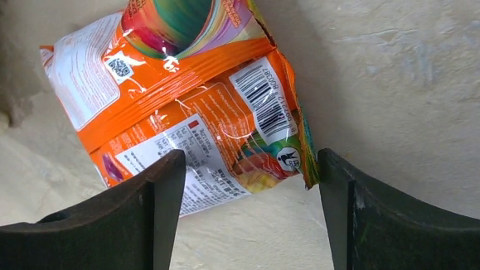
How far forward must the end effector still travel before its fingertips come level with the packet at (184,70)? roughly 0.8 in
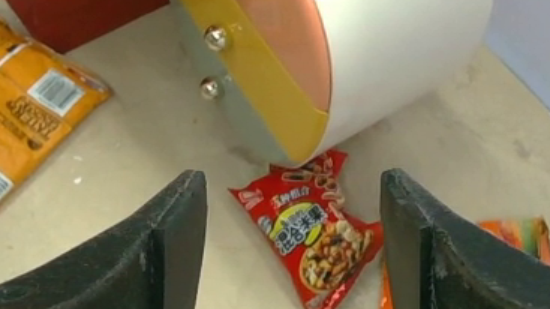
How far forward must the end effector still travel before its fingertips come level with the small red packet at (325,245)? roughly 5.6 in
